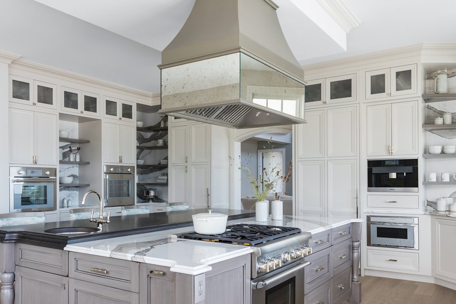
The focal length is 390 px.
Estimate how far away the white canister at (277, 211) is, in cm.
361.7
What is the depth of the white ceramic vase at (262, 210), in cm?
353.1
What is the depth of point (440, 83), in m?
4.70
